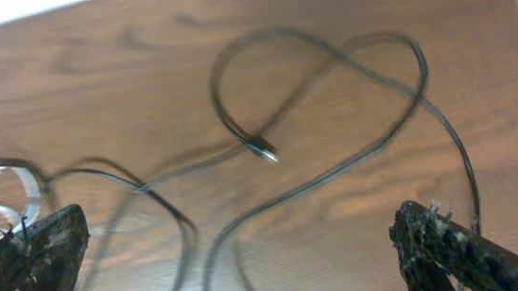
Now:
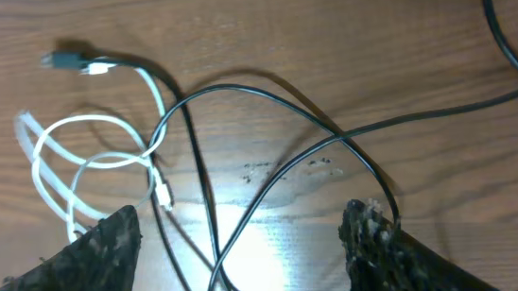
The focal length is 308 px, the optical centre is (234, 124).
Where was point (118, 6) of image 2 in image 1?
[6, 128]
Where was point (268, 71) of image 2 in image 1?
[103, 159]
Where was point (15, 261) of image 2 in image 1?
out of view
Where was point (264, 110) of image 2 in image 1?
[101, 185]
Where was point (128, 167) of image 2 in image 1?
hidden
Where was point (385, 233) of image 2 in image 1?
on the gripper
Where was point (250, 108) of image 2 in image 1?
[92, 185]
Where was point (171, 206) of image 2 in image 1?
hidden
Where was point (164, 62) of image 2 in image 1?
[35, 162]
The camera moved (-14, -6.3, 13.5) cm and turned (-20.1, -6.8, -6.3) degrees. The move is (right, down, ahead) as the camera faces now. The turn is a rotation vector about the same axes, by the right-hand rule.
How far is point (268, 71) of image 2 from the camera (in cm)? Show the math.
Same point in image 1: (103, 159)
Lens distortion: small
Without the rotation = (103, 159) rotated by (20.1, 6.8, 6.3) degrees = (144, 38)
Shift in x = 144 - 268 = -124 px
Pixels from centre = 144 - 234 = -90 px
Depth = (focal length × move right - pixels from centre × move ahead) / shift = (308 × (-14) - (-90) × 13.5) / (-124) = (-4312 - (-1215)) / (-124) = -3097 / (-124) = 25.0 cm
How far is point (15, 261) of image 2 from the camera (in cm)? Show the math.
Same point in image 1: out of view, so can't triangulate
Depth by eye ≈ 33.1 cm
